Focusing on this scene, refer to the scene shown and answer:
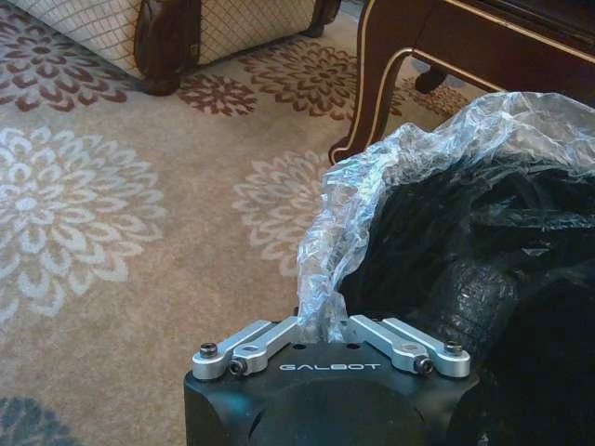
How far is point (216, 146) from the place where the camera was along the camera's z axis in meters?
0.859

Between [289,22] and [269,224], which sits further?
[289,22]

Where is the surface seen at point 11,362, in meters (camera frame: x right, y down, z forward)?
(-0.368, 0.169, 0.462)

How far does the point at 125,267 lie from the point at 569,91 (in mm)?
768

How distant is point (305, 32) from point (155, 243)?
1187mm

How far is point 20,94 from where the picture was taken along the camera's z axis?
0.811 metres

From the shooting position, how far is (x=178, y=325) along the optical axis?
0.547 m

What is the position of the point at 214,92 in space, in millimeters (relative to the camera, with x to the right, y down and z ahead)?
(-242, -384, 1021)

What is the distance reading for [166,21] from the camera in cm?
80.9

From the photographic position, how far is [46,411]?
437 millimetres

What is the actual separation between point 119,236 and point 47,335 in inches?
7.54

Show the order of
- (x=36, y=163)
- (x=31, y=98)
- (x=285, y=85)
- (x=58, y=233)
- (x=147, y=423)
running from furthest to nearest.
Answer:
(x=285, y=85) → (x=31, y=98) → (x=36, y=163) → (x=58, y=233) → (x=147, y=423)

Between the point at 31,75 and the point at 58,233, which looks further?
the point at 31,75

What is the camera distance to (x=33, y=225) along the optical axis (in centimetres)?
60.1

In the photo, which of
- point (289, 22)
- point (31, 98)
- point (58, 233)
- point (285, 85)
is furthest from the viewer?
point (289, 22)

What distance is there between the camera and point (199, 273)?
616 mm

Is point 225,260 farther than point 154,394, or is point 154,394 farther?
point 225,260

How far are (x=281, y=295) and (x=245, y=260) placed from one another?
0.304 feet

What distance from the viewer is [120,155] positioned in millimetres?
761

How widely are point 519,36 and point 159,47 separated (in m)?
0.727

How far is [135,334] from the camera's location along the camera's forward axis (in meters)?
0.524

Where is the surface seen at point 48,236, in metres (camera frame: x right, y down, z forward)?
(-0.413, 0.011, 0.594)

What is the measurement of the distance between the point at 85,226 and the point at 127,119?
1.102 feet
